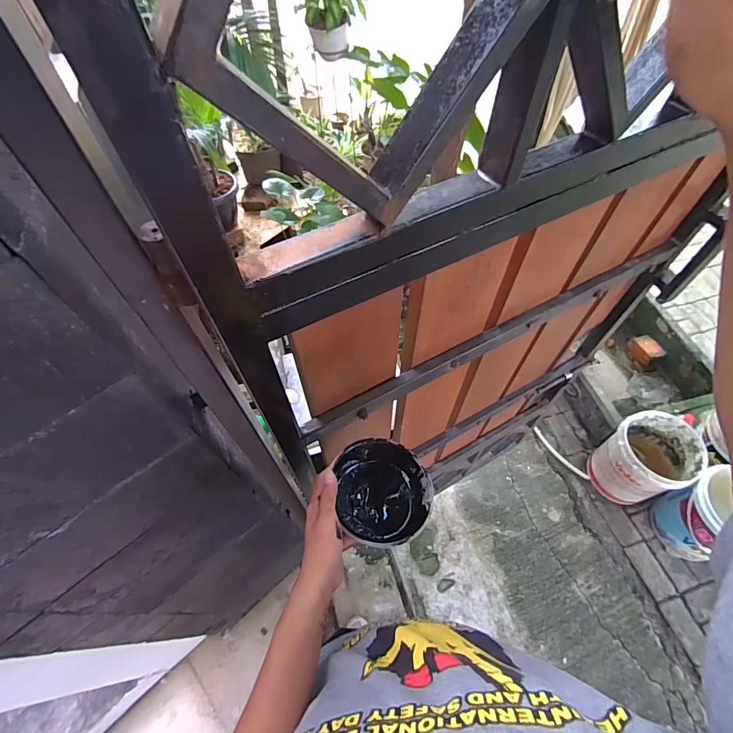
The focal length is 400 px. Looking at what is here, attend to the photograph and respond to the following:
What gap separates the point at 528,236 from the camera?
1.667 feet

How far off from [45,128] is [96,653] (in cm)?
149.9

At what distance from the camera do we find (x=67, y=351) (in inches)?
12.72

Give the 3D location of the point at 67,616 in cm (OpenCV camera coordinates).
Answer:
(-44.8, 37.4, 59.6)

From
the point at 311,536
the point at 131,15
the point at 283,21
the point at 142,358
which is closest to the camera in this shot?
the point at 131,15

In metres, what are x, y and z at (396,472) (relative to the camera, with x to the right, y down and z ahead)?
(0.045, 0.155, 0.583)

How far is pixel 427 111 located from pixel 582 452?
203.5 centimetres

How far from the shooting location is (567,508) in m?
1.768

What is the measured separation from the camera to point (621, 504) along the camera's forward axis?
5.816ft

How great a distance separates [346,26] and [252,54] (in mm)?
861

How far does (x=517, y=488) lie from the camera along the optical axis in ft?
5.868

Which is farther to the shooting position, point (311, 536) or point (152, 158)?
point (311, 536)

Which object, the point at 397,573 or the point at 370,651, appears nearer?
the point at 370,651

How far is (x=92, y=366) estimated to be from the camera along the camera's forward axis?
13.50 inches

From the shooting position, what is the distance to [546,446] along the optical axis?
1.870m

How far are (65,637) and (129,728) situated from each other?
89.0 cm

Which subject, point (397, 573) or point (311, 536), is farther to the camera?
point (397, 573)

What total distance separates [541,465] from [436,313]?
1583 mm

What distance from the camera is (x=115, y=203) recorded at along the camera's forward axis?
27.5 centimetres

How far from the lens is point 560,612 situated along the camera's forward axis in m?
1.487

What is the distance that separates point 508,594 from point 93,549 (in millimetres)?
1483

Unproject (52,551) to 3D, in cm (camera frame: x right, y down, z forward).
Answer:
(-37.5, 22.1, 47.6)

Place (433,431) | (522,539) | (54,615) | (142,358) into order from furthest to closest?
(522,539) > (433,431) > (54,615) > (142,358)
